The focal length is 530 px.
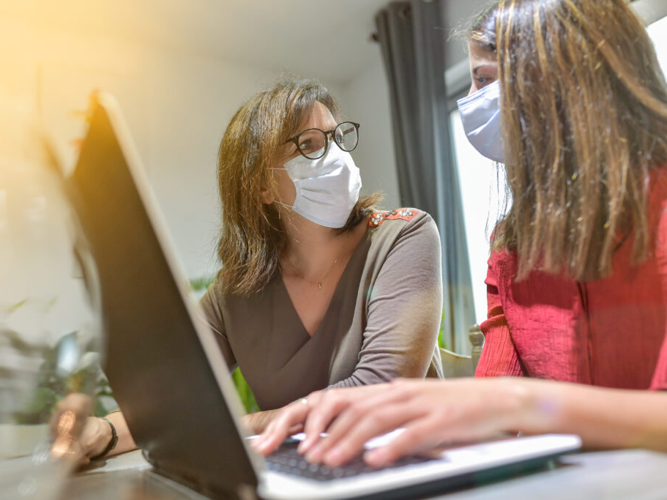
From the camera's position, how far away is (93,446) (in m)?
0.63

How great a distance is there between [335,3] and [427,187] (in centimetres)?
104

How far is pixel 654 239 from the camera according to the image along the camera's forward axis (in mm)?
603

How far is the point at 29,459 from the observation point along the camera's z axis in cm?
32

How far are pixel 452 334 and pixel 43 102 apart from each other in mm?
2212

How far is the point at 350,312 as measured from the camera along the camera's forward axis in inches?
41.9

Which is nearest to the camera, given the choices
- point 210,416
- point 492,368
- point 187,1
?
point 210,416

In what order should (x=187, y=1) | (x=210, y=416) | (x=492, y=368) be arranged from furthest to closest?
1. (x=187, y=1)
2. (x=492, y=368)
3. (x=210, y=416)

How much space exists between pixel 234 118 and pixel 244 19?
1671 millimetres

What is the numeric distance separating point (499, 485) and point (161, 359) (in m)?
0.25

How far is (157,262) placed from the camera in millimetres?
341

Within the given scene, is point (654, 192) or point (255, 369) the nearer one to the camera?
point (654, 192)

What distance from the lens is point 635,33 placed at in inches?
26.0

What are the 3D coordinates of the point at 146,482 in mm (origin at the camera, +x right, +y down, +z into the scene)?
(-171, 212, 476)

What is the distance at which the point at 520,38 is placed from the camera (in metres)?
0.68

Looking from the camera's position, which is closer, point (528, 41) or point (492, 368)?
point (528, 41)

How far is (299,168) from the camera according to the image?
1145 mm

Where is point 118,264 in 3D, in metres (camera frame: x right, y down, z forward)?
(-0.16, 0.01, 0.39)

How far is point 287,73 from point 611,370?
941mm

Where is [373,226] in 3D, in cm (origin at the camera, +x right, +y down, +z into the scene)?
(9, -5, 115)

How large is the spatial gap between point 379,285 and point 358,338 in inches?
4.4

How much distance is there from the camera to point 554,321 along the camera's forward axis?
719mm

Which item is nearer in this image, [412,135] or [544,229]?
[544,229]
